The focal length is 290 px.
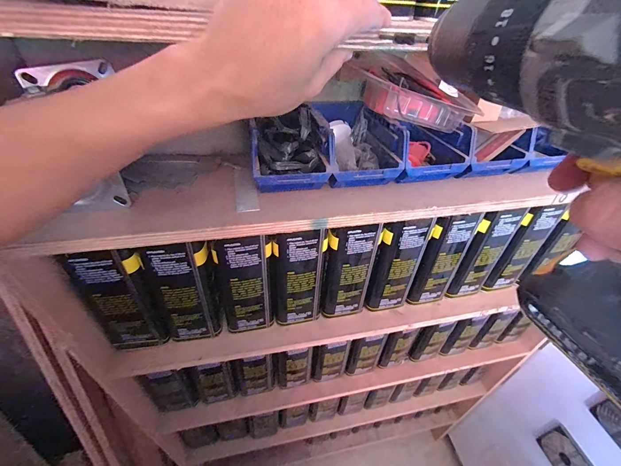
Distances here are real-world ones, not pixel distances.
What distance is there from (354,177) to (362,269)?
18.3 centimetres

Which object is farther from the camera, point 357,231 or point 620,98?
point 357,231

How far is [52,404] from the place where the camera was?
0.676m

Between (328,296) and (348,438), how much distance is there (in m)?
0.932

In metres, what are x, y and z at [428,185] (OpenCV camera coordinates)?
(0.172, -0.069, 0.418)

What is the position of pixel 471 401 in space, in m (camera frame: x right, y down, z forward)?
(0.662, 0.691, 1.181)

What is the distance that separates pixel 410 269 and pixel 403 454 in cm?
123.6

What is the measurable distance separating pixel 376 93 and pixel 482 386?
107.6 cm

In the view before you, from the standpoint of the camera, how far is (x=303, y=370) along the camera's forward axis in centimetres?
67.9

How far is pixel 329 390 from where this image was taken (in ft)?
2.407

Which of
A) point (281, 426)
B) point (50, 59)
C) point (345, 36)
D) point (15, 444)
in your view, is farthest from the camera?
point (281, 426)

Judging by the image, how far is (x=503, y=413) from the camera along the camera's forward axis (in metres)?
1.014

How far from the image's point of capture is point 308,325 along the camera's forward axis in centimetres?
56.9

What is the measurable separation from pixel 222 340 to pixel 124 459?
0.668 metres

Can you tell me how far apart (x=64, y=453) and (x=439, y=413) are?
128.2cm

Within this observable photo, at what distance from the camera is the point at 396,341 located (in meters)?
0.687

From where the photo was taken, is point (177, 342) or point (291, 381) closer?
point (177, 342)

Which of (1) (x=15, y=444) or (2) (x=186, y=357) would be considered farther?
(1) (x=15, y=444)

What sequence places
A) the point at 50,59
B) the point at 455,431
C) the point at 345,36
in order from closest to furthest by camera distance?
1. the point at 345,36
2. the point at 50,59
3. the point at 455,431

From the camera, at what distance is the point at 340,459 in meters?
1.264

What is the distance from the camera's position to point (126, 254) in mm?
377

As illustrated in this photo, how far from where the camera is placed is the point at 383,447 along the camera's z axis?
1320mm

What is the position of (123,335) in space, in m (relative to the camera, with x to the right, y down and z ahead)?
(-0.312, 0.171, 0.480)
